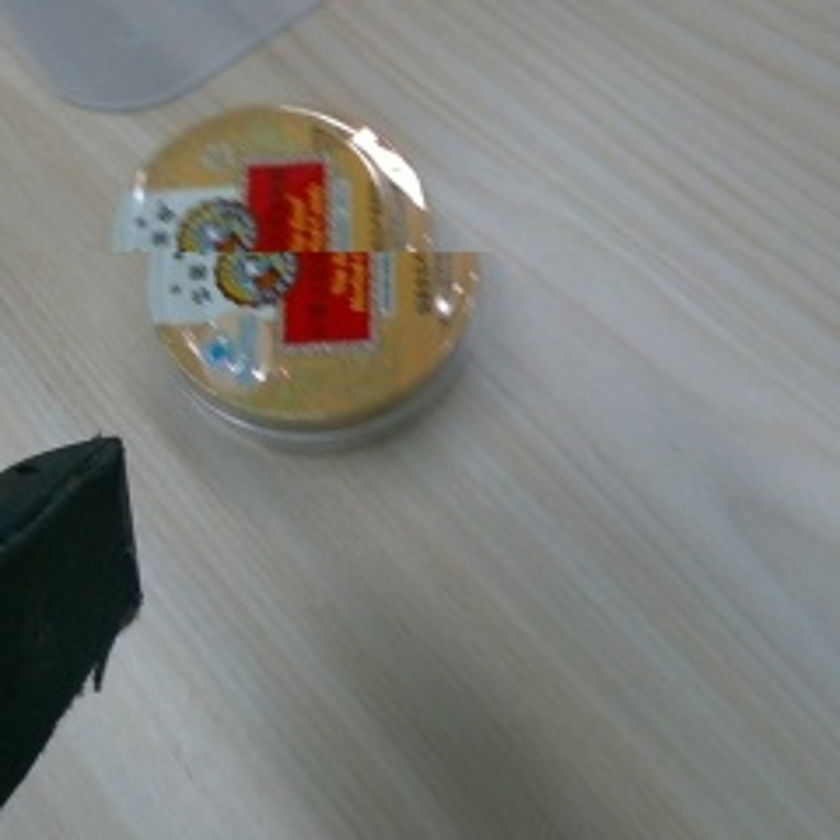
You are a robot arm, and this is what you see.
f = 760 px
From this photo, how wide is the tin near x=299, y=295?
0.067 meters
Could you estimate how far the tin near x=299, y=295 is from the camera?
0.162 meters
